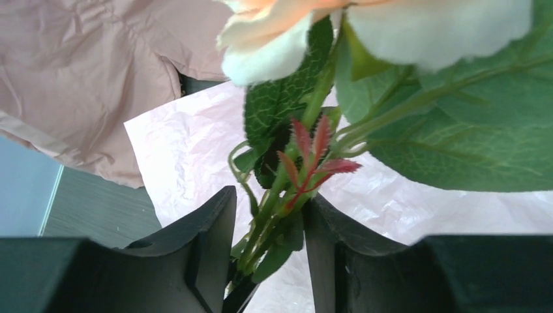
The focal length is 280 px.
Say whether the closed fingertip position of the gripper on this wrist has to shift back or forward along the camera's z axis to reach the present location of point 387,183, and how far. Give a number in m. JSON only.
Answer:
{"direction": "forward", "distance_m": 0.212}

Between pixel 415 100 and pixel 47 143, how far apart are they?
21.30 inches

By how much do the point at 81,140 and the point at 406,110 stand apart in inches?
21.30

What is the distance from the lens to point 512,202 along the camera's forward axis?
304 millimetres

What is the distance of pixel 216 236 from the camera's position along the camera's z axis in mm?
95

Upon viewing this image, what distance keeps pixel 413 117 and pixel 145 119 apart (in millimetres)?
482

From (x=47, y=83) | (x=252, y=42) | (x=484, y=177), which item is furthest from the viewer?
(x=47, y=83)

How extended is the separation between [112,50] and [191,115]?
16.0 centimetres

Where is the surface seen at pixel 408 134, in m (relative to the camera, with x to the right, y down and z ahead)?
(0.042, -0.008, 0.086)

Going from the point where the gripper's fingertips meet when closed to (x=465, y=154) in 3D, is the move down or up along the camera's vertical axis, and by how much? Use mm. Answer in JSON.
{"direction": "up", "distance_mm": 20}

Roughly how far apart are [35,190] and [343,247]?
0.81 metres

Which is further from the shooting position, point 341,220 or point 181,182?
point 181,182

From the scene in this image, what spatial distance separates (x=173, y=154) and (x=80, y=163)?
0.628 ft

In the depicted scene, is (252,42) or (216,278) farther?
(216,278)

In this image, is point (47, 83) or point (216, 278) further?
point (47, 83)

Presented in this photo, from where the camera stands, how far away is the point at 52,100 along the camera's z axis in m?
0.42

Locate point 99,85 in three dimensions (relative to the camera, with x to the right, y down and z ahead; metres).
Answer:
(-0.288, -0.123, 0.463)

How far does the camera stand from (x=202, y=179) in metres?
0.46

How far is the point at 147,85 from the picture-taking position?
0.49 m

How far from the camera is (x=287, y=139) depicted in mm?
101

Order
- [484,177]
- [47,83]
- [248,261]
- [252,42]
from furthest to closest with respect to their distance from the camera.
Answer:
[47,83]
[248,261]
[484,177]
[252,42]

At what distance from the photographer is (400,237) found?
34.1 cm

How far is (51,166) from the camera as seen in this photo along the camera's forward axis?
65.0cm

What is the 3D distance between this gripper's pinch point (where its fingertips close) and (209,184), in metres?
0.33

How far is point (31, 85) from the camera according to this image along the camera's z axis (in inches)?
15.82

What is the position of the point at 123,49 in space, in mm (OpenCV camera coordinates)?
(-245, -180, 458)

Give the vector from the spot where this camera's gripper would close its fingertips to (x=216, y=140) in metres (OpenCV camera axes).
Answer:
(-0.089, -0.050, 0.315)
